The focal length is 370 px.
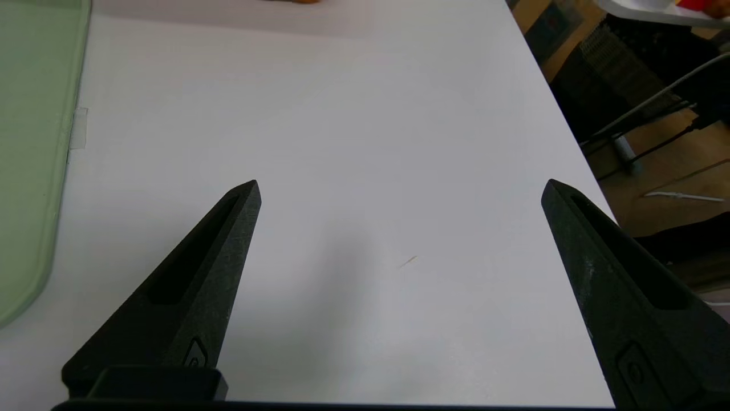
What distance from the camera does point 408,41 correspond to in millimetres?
352

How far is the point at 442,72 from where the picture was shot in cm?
34.4

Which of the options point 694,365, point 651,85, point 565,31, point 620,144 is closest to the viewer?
point 694,365

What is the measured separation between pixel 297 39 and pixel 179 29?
9.1cm

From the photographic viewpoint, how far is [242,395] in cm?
18.6

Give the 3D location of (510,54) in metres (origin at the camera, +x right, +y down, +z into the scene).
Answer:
(0.151, -0.163, 0.389)

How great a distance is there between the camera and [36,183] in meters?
0.203

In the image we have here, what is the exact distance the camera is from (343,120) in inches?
11.24

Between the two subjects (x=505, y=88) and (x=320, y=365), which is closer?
(x=320, y=365)

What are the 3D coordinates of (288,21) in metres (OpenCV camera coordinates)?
(-0.068, -0.161, 0.319)

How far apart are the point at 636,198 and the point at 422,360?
69.81 inches

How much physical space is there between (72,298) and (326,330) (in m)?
0.130

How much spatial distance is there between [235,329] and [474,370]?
143 mm

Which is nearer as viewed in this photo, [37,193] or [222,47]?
[37,193]

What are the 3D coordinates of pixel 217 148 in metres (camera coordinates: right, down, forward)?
(-0.100, -0.040, 0.245)

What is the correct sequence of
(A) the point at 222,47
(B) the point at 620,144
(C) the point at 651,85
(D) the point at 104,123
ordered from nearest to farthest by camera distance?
(D) the point at 104,123, (A) the point at 222,47, (C) the point at 651,85, (B) the point at 620,144

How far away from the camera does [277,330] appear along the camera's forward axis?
8.05 inches

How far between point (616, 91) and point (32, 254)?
61.54 inches

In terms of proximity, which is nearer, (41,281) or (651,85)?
(41,281)

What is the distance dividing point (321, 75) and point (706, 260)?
123.5 cm

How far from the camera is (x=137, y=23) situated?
10.76 inches

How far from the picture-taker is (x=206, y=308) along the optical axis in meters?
0.080

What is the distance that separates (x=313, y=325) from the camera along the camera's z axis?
0.211 meters
